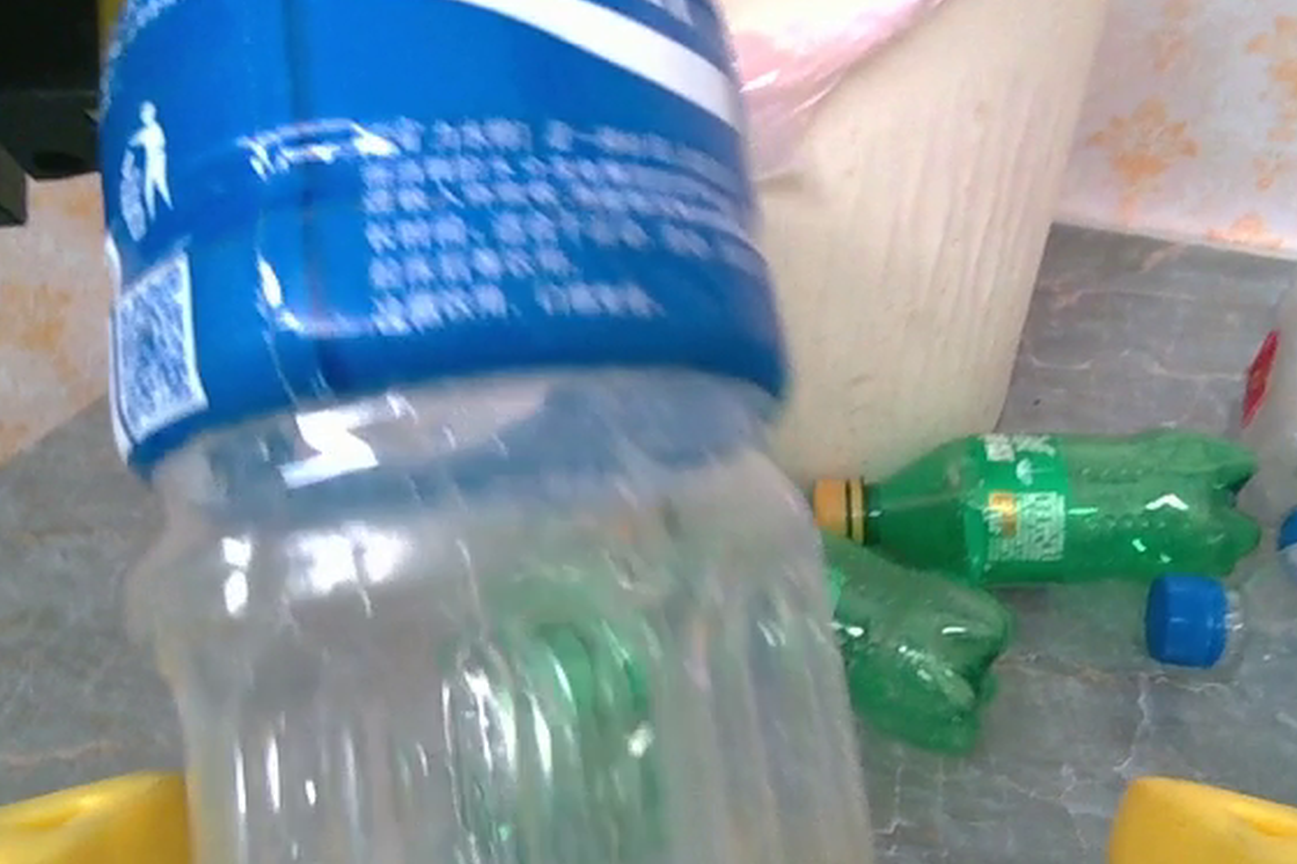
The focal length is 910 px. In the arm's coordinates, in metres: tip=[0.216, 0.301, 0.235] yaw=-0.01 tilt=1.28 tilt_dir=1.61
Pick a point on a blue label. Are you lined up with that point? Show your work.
Blue label: at (406, 158)
Spot straight below the gripper: (659, 821)
Error right in the image ≈ -0.007 m
Error up in the image ≈ 0.017 m
Image right, in the arm's axes = (cos(yaw), sin(yaw)) = (cos(-0.01), sin(-0.01)) = (1.000, -0.010)
Image up, in the arm's axes = (-sin(yaw), cos(yaw)) = (0.010, 1.000)
Move = error right × image right + error up × image up = -0.007 × (1.000, -0.010) + 0.017 × (0.010, 1.000) = (-0.007, 0.017) m
New position = tip + move = (0.216, 0.301) + (-0.007, 0.017) = (0.209, 0.318) m
Distance to move = √((-0.007)² + 0.017²) = 0.018 m
Lined up (within 0.02 m)? 0.018 < 0.02, so yes
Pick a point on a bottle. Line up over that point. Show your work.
Bottle: at (994, 510)
Spot straight below the gripper: (659, 821)
Error right in the image ≈ 0.102 m
Error up in the image ≈ 0.196 m
Image right, in the arm's axes = (cos(yaw), sin(yaw)) = (cos(-0.01), sin(-0.01)) = (1.000, -0.010)
Image up, in the arm's axes = (-sin(yaw), cos(yaw)) = (0.010, 1.000)
Move = error right × image right + error up × image up = 0.102 × (1.000, -0.010) + 0.196 × (0.010, 1.000) = (0.104, 0.195) m
New position = tip + move = (0.216, 0.301) + (0.104, 0.195) = (0.320, 0.496) m
Distance to move = √(0.104² + 0.195²) = 0.221 m
Lined up to begin with (within 0.02 m)? 0.221 ≥ 0.02, so no
